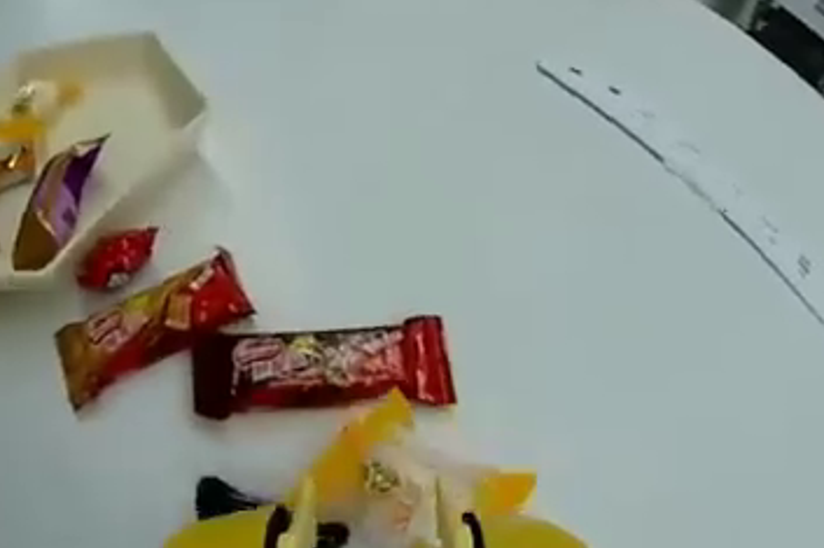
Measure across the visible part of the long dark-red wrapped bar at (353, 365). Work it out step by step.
Physical size ≈ 9.7 cm
Endpoints: (191, 374), (450, 360)
Apparent size = √((450 − 191)² + (374 − 360)²) = 259 px
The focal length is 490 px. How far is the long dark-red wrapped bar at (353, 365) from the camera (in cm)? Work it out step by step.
Depth = focal length × physical size / apparent size = 490 × 9.7 / 259 = 18.4 cm
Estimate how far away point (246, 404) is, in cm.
16.7
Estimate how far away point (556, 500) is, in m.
0.166
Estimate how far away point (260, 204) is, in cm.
23.1
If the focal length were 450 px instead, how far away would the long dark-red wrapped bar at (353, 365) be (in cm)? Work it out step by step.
Depth = focal length × physical size / apparent size = 450 × 9.7 / 259 = 16.9 cm
